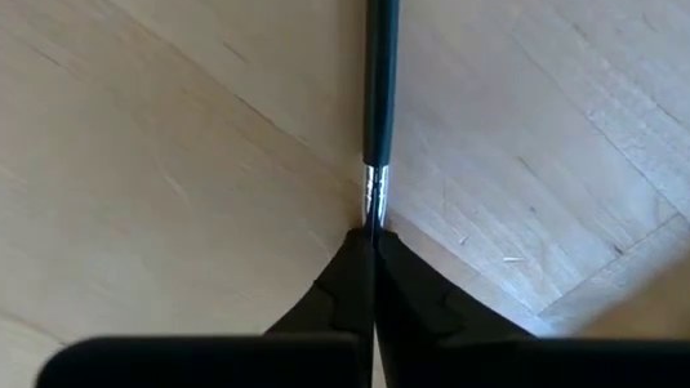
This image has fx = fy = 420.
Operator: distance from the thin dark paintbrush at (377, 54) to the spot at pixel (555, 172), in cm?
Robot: Straight line: 5.2 cm.
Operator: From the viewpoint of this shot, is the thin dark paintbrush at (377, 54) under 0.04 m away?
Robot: No.
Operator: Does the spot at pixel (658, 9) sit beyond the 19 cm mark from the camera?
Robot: No.
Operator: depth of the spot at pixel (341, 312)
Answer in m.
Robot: 0.066 m.
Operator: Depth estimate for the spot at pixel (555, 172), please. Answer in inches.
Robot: The camera is 3.9 in from the spot at pixel (555, 172).
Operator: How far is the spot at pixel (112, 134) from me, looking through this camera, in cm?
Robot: Looks like 8.8 cm.
